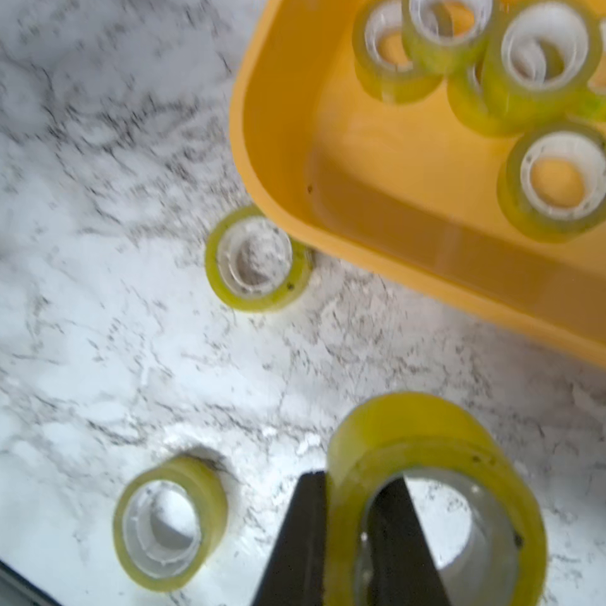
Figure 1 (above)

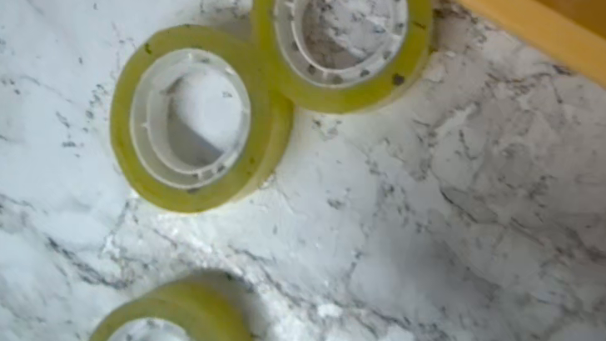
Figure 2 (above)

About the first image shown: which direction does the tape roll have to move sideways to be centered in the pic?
right

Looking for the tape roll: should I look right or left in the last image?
left

